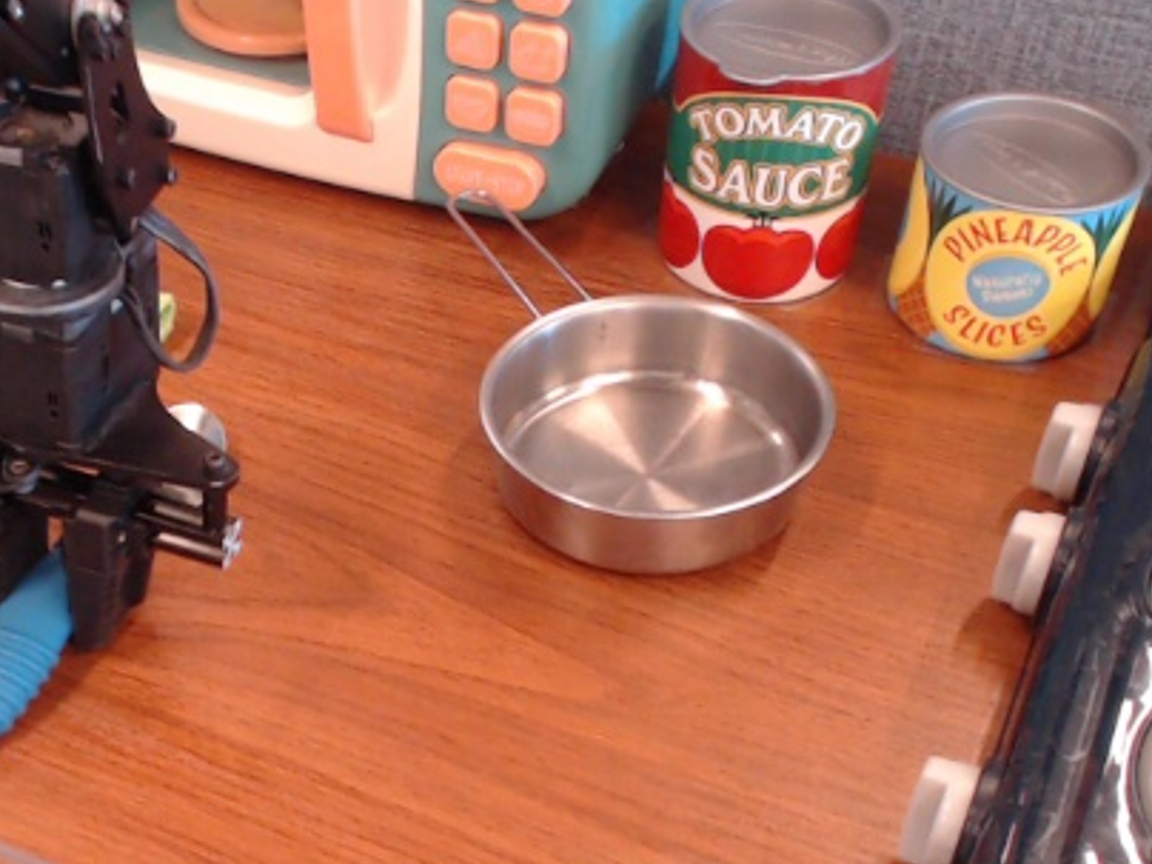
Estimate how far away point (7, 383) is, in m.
0.418
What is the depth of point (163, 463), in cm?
42.4
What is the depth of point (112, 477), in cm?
43.6
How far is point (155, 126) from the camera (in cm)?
40.0
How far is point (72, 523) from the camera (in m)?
0.434
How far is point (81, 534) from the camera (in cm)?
43.5
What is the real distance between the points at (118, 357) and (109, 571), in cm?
5.4
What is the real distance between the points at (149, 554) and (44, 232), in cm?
10.6
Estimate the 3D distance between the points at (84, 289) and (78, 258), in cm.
0.7
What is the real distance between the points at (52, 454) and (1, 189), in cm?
7.0
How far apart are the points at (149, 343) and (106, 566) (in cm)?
5.9
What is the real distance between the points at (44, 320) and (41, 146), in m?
0.039
